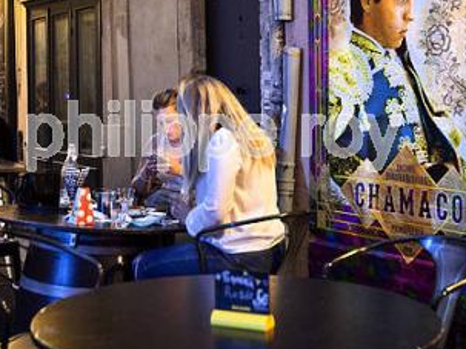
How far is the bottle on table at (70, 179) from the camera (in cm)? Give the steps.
Edges: (71, 142), (68, 208)
Actual size ~ 36.8 cm
Size in pixels = sqrt((71 - 68)**2 + (208 - 142)**2) = 66 px
Focal length ~ 890 px
Depth = focal length * actual size / size in pixels = 890 * 36.8 / 66 = 496.2 cm
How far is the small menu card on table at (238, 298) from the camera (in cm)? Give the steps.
Edges: (210, 316), (274, 316)
Actual size ~ 18.9 cm
Size in pixels = 274 - 210 = 64 px
Depth = focal length * actual size / size in pixels = 890 * 18.9 / 64 = 262.8 cm
